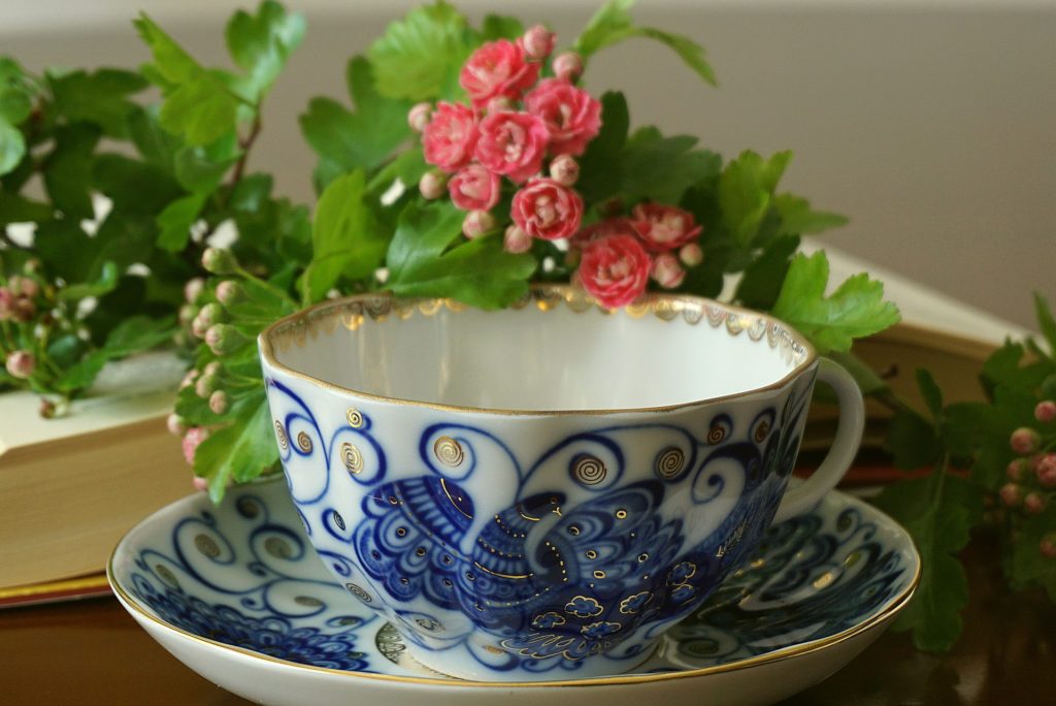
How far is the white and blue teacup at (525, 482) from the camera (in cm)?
44.4
